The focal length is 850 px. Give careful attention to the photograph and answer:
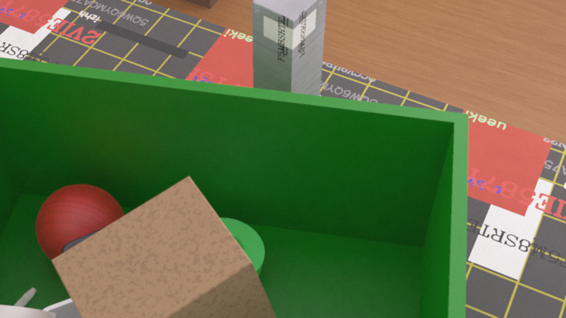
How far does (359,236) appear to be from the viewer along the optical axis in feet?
2.52

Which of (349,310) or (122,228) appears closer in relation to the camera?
(122,228)

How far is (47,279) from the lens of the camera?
2.418 feet

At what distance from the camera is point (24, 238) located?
30.12 inches

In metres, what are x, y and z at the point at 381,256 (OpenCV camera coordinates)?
(0.088, 0.088, 0.759)

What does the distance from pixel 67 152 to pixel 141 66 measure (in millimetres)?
205

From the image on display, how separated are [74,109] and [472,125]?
406mm

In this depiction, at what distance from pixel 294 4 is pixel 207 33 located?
0.28m

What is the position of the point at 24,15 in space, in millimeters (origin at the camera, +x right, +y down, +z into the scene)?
(-297, -165, 969)

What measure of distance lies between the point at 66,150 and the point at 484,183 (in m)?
0.40

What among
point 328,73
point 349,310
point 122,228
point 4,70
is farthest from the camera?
point 328,73

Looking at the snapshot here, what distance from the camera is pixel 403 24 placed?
2.19 meters

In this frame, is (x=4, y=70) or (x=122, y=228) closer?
(x=122, y=228)

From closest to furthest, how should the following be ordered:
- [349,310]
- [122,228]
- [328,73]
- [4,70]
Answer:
[122,228]
[4,70]
[349,310]
[328,73]

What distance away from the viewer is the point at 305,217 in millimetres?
759

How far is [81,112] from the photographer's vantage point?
27.41 inches

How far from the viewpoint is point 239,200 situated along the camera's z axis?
754 mm

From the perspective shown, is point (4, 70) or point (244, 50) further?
point (244, 50)

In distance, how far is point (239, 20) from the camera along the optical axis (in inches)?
86.38

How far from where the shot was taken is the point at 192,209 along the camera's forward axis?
559mm

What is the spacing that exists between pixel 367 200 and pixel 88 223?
0.772 feet

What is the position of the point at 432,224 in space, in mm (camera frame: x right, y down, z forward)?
(125, 55, 705)

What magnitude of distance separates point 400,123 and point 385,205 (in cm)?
10.4
